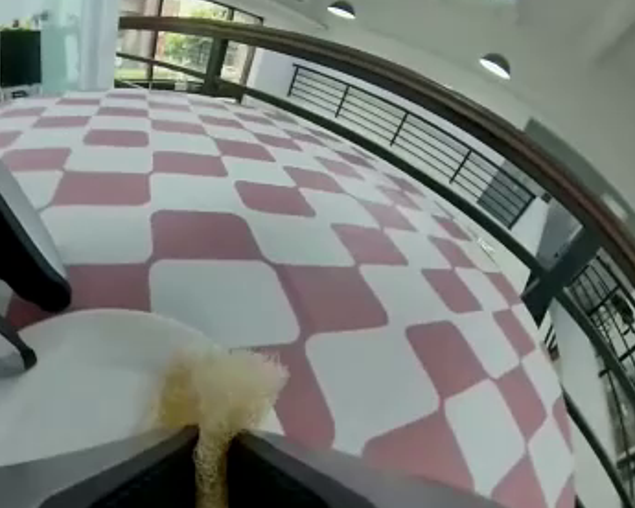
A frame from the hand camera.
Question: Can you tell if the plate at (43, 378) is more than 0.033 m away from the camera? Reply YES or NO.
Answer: YES

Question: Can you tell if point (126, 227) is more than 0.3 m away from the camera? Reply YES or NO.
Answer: NO

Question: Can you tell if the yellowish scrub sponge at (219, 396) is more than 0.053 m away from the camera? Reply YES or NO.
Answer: YES

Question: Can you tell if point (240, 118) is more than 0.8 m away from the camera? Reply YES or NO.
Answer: NO

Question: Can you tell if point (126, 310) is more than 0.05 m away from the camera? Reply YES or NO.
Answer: YES

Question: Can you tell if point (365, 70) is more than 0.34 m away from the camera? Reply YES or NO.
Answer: YES

